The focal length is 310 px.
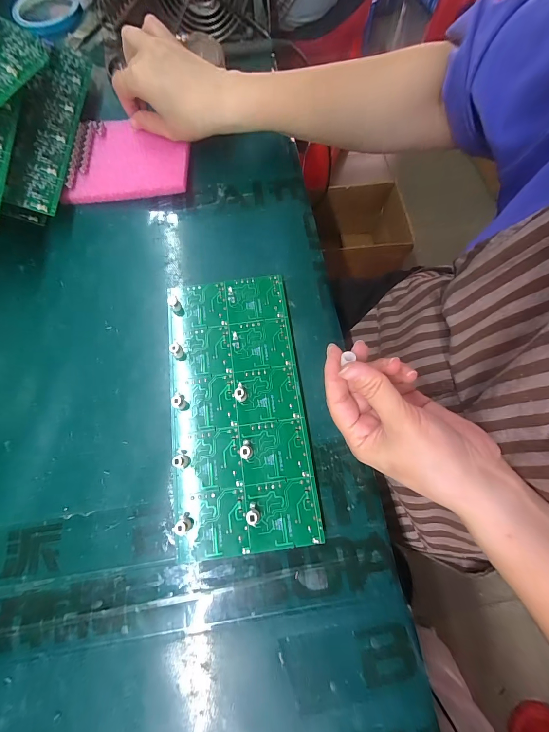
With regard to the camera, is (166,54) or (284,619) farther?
(166,54)

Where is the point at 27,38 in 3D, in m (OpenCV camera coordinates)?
(-0.271, -0.359, 0.338)

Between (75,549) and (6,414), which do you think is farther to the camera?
(6,414)

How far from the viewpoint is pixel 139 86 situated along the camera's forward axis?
11.42 inches

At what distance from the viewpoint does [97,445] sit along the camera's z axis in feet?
0.840

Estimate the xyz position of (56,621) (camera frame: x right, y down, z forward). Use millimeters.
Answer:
(-154, 181, 218)

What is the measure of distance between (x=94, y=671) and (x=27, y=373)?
234 mm

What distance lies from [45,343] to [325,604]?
0.319 metres

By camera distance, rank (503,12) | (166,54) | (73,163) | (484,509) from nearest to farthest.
1. (484,509)
2. (503,12)
3. (166,54)
4. (73,163)

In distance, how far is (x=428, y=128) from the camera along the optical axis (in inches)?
12.15

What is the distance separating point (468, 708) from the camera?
0.595 metres

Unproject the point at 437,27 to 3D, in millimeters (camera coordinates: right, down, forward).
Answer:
(584, -1209, 1103)

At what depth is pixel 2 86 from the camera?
0.925 feet

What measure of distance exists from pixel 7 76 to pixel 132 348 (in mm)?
277

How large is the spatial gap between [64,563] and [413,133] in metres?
0.493

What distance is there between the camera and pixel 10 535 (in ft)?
0.778

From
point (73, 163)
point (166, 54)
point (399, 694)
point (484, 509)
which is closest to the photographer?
point (484, 509)

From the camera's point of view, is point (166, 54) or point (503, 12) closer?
point (503, 12)

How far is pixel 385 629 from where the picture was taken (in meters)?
0.213

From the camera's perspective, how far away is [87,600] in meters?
0.221

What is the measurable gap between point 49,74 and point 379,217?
39.31 inches

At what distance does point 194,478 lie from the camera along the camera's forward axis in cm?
23.9

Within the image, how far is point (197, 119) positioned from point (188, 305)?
0.189 meters
